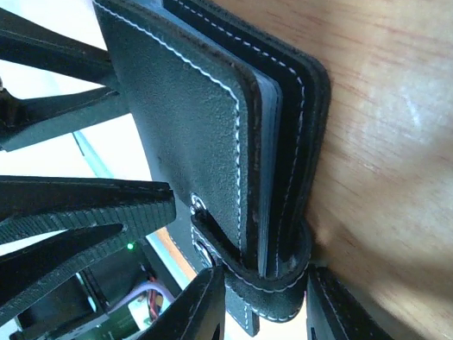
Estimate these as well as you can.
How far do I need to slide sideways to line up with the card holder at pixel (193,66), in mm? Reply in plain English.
Relative to the jaws, the side-to-side position of the card holder at pixel (193,66) is 13 mm left.
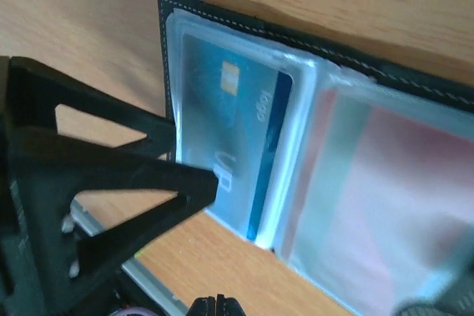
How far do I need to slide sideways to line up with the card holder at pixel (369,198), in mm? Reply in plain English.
Relative to the jaws, the side-to-side position of the card holder at pixel (369,198) is 52 mm right.
